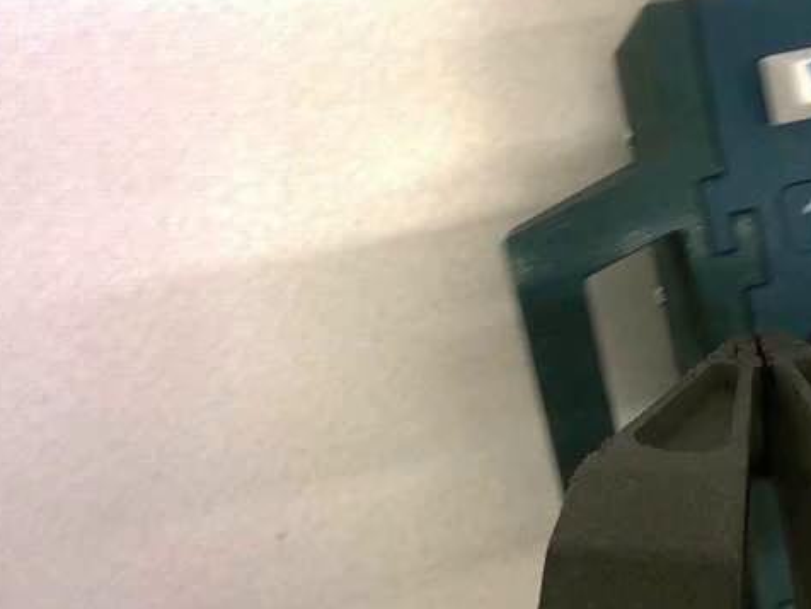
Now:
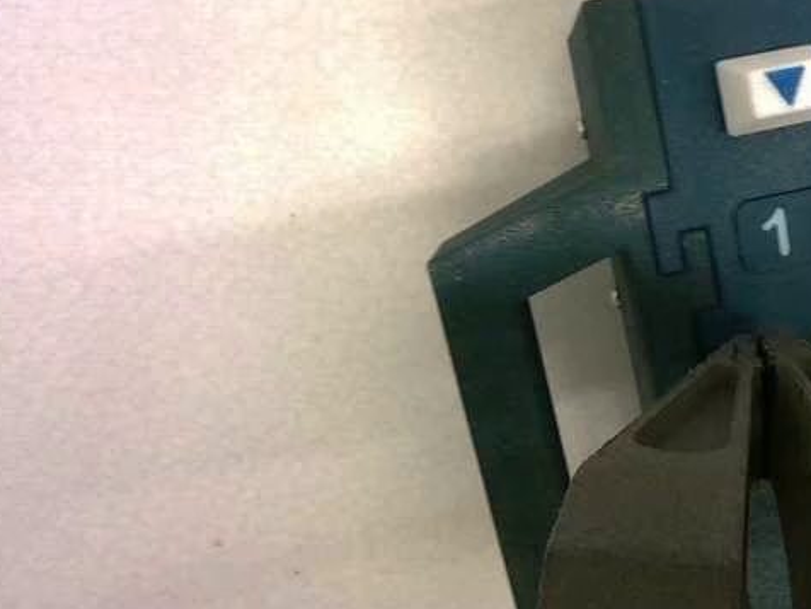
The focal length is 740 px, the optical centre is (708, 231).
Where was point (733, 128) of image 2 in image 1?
[779, 116]
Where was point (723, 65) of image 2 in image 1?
[767, 61]
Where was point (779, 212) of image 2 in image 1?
out of view
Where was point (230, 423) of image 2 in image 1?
[296, 419]
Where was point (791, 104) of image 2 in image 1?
out of view
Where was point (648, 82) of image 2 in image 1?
[700, 78]
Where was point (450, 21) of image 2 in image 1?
[504, 40]
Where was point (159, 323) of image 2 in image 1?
[234, 323]
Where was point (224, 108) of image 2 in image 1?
[298, 122]
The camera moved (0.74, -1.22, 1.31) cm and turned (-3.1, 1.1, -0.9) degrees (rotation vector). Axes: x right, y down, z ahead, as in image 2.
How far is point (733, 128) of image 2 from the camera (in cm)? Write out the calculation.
Same point in image 1: (779, 116)
Lens distortion: small
With the camera's turn undone = (779, 116) rotated by (3.1, -1.1, 0.9) degrees = (767, 76)
Shift in y = 76 - 128 = -52 px
Pixels from centre = 76 - 231 = -155 px
Depth = (focal length * move down - pixels from centre * move ahead) / shift = (740 * (-1.22) - (-155) * 1.31) / (-52) = (-902.8 - (-203.05)) / (-52) = -699.75 / (-52) = 13.5 cm
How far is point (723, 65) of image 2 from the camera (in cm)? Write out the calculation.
Same point in image 1: (767, 61)
Lens distortion: small
With the camera's turn undone = (767, 61) rotated by (3.1, -1.1, 0.9) degrees = (756, 19)
Shift in y = 19 - 65 = -46 px
Pixels from centre = 19 - 231 = -212 px
Depth = (focal length * move down - pixels from centre * move ahead) / shift = (740 * (-1.22) - (-212) * 1.31) / (-46) = (-902.8 - (-277.72)) / (-46) = -625.08 / (-46) = 13.6 cm
